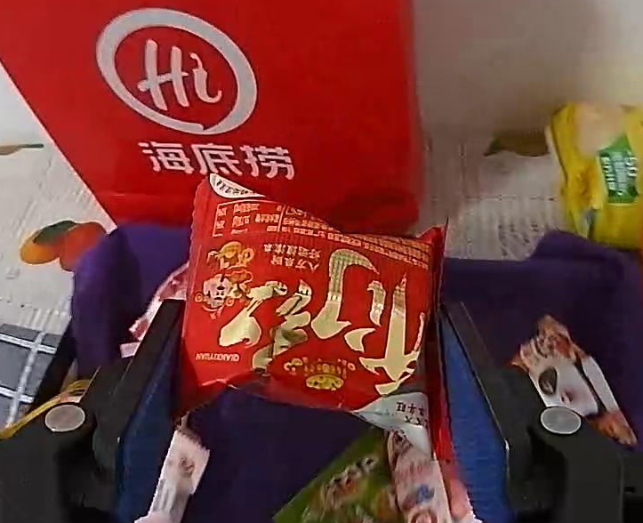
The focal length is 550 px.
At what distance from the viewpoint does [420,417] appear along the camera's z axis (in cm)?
10.9

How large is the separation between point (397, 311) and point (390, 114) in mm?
171

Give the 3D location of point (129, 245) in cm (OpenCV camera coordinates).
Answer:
(-13.2, -0.8, 36.1)

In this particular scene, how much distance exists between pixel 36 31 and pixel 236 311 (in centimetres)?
22.2

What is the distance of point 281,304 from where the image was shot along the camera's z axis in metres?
0.106

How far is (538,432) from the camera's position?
0.252 ft

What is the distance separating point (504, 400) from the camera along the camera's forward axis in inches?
3.35

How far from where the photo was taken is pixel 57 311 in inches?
14.66

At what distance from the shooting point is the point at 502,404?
0.084m

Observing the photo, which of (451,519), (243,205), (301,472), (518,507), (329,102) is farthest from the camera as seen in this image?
(301,472)

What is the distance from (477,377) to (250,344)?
4.2 cm

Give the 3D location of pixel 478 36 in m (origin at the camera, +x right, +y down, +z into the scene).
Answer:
(0.110, -0.152, 0.343)

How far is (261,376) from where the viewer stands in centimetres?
10.2

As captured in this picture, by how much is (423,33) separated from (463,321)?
11.67 inches

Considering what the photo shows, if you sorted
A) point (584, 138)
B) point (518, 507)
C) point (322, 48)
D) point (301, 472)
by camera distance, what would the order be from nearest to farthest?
point (518, 507)
point (322, 48)
point (301, 472)
point (584, 138)

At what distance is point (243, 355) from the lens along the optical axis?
102 millimetres

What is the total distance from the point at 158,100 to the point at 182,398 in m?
0.209

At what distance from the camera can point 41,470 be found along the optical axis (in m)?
0.067

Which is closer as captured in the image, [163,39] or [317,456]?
[163,39]

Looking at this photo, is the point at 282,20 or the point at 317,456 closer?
the point at 282,20

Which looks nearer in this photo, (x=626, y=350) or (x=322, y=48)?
(x=322, y=48)

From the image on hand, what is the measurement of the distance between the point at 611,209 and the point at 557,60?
0.123 metres

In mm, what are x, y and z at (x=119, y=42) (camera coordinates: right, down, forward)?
(-99, -103, 237)
